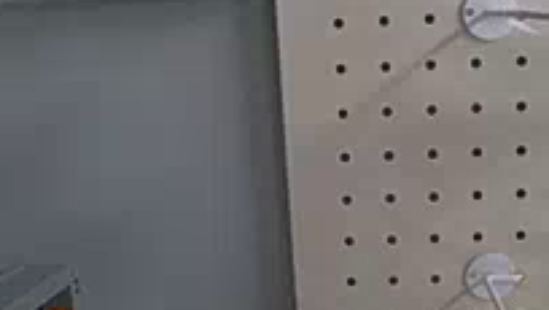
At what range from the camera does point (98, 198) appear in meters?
0.451

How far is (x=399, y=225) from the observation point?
38.7 cm

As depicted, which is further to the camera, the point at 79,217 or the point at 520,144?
the point at 79,217

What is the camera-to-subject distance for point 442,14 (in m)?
0.357

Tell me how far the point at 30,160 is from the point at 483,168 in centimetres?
32.4

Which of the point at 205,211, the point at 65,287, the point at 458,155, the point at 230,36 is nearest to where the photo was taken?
the point at 65,287

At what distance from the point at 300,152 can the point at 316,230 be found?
2.17 inches

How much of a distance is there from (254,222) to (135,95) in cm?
12.4

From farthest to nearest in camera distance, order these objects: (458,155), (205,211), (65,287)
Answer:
(205,211) > (458,155) > (65,287)

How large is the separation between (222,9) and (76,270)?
0.227 meters

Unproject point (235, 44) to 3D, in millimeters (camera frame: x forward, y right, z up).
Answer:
(411, -26, 77)

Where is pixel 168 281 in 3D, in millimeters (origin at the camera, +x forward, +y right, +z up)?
(455, -78, -96)

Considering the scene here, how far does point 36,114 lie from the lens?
44.5 centimetres

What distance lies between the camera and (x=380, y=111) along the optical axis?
0.375m

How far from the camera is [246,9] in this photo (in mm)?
405

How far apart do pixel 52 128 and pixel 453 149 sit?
0.286 m

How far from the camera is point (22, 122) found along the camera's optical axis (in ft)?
1.471

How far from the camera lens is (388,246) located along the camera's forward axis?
0.391 metres

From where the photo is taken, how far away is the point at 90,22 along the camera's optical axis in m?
0.424

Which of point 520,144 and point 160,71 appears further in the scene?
point 160,71

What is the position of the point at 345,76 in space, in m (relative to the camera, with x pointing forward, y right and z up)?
(0.375, 0.047, 0.050)

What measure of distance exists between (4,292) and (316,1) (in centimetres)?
23.8

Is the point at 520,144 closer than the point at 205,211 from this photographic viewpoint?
Yes
